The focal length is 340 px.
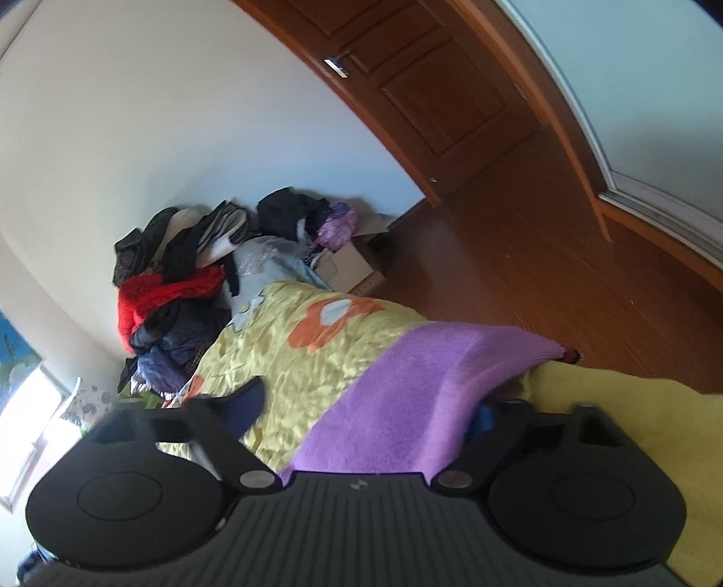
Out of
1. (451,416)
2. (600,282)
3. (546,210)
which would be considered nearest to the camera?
(451,416)

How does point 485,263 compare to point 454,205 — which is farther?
point 454,205

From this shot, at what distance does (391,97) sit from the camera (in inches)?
56.51

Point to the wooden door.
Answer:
[433,90]

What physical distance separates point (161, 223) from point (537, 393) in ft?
5.828

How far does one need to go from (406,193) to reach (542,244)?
894 millimetres

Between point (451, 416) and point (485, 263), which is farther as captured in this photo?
point (485, 263)

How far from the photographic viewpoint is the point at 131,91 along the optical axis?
132.0 cm

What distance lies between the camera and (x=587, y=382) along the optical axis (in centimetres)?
9.5

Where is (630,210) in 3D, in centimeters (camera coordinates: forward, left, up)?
(51.7, -57.8, 19.6)

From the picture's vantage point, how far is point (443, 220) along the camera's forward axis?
5.006ft

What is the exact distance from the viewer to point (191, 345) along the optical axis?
1261 millimetres

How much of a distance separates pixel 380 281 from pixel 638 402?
1462 mm

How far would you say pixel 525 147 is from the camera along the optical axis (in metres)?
1.446

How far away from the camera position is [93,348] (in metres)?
2.150

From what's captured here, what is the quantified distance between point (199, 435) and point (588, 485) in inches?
3.40

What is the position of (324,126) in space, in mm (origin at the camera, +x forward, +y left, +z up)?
(1509, 161, 877)

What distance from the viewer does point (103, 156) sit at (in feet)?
4.879
